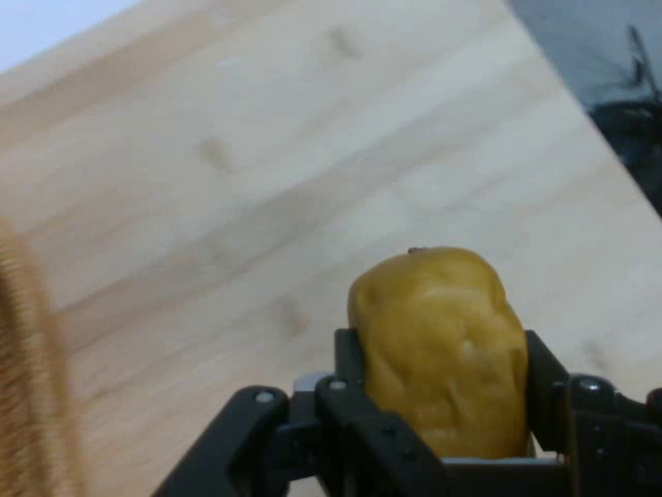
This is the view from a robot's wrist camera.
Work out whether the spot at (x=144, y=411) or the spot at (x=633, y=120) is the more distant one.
The spot at (x=633, y=120) sits farther back.

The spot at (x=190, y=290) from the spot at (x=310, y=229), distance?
My estimate is 2.7 inches.

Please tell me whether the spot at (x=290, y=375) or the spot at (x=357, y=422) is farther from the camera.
That's the spot at (x=290, y=375).

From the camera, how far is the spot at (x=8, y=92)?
The depth is 13.4 inches.

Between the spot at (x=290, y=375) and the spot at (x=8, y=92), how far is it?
~8.4 inches

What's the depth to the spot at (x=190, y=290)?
I'd estimate 12.6 inches.

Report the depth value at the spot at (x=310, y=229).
The camera is 12.9 inches from the spot at (x=310, y=229).

